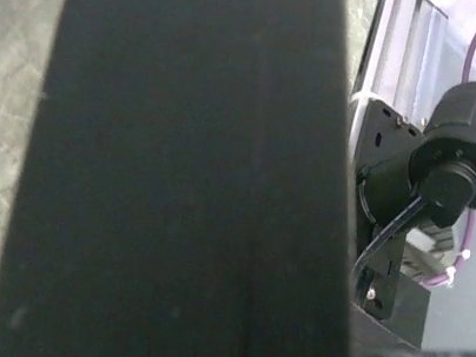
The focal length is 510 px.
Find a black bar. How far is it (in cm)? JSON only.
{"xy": [232, 126], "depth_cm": 7.0}
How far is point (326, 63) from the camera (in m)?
0.077
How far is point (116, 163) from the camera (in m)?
0.067
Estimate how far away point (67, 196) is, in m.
0.065
